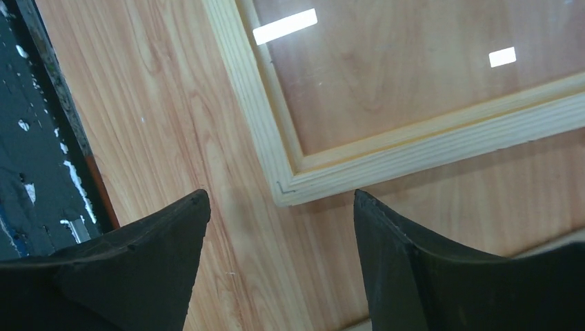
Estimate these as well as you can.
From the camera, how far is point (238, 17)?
I'd say 13.9 cm.
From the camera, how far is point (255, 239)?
I'd say 17.4 cm.
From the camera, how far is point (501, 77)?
I'd say 13.9 cm.
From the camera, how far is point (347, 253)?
I'd say 16.8 cm.
